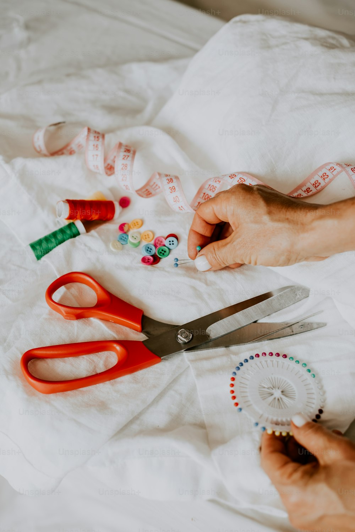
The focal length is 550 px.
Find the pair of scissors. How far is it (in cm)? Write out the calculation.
Location: (159, 331)
Endpoints: (23, 354), (312, 314)
Size in the image = sqrt((312 - 23)^2 + (354 - 314)^2) = 292 px
Physical size: about 21.0 cm
Depth = focal length * physical size / size in the image = 550 * 21.0 / 292 = 39.6 cm
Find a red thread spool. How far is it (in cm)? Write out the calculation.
Location: (87, 209)
Endpoints: (56, 209), (120, 209)
Size in the image = 120 - 56 = 64 px
Physical size: about 5.2 cm
Depth = focal length * physical size / size in the image = 550 * 5.2 / 64 = 44.7 cm
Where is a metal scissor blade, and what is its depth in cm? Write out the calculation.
Location: (225, 321)
Endpoints: (149, 349), (307, 289)
Size in the image = sqrt((307 - 149)^2 + (349 - 289)^2) = 169 px
Physical size: about 12.2 cm
Depth = focal length * physical size / size in the image = 550 * 12.2 / 169 = 39.7 cm
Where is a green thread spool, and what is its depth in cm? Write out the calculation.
Location: (56, 238)
Endpoints: (33, 251), (82, 224)
Size in the image = sqrt((82 - 33)^2 + (251 - 224)^2) = 56 px
Physical size: about 4.6 cm
Depth = focal length * physical size / size in the image = 550 * 4.6 / 56 = 45.2 cm
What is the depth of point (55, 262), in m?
0.429
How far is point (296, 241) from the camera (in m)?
0.376
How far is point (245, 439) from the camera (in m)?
0.359
